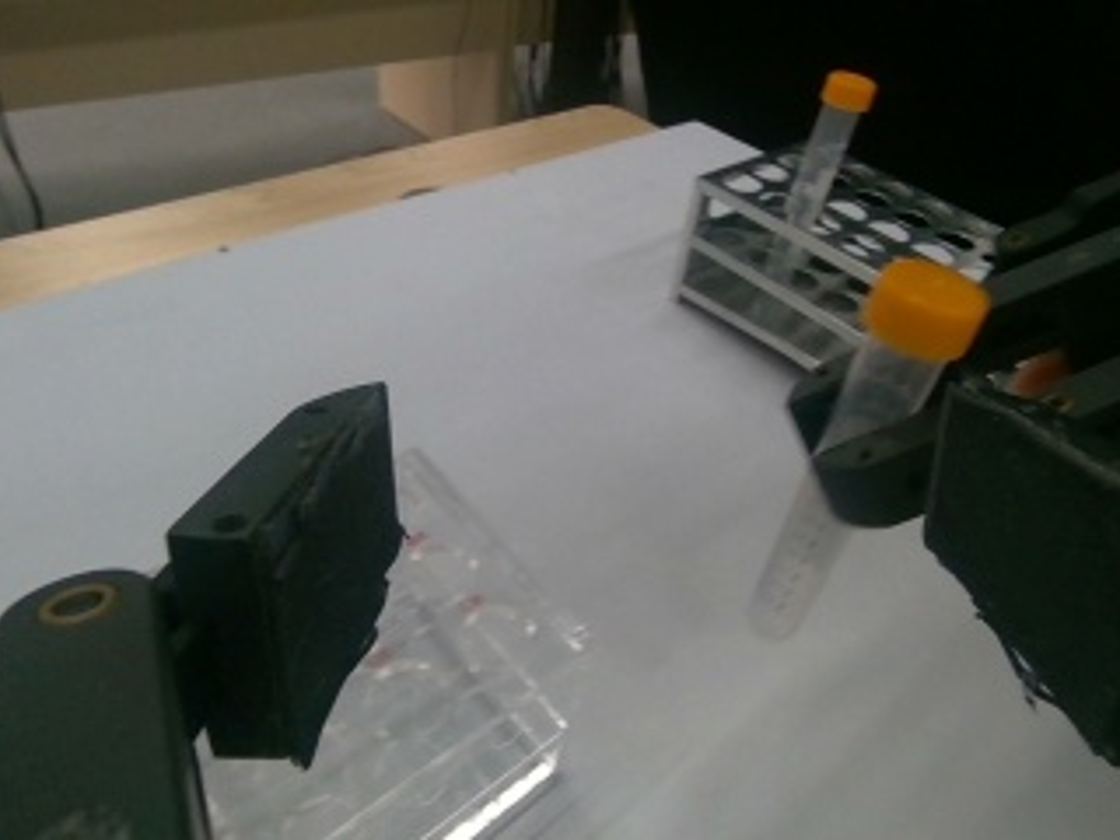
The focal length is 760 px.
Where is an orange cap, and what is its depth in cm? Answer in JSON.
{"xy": [925, 306], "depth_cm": 14.1}
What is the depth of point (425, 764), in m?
0.157
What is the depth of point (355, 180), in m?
0.526
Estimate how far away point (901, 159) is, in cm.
113.6
